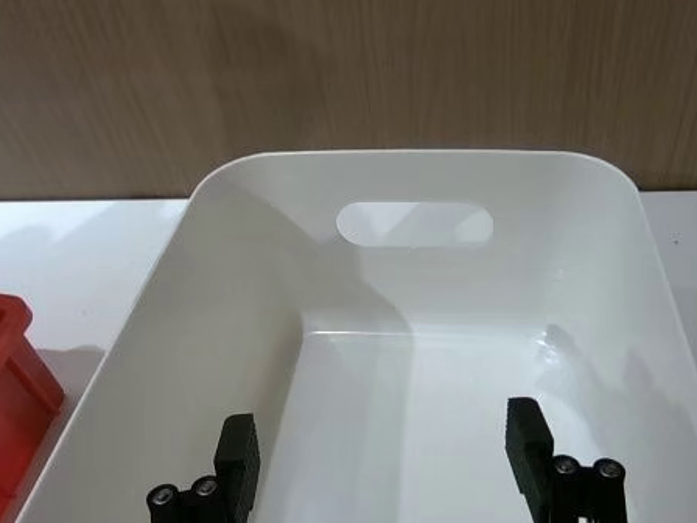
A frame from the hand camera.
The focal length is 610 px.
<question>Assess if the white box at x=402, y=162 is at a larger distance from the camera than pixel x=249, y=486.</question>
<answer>yes</answer>
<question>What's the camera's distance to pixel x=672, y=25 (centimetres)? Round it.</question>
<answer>Roughly 34 cm.</answer>
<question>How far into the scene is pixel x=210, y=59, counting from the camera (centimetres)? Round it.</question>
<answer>I'd estimate 39 cm.</answer>
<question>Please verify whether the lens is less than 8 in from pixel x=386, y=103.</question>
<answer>no</answer>
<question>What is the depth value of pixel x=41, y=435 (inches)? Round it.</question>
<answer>Looks like 13 in.</answer>
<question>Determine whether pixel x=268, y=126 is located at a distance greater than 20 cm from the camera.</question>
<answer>yes</answer>
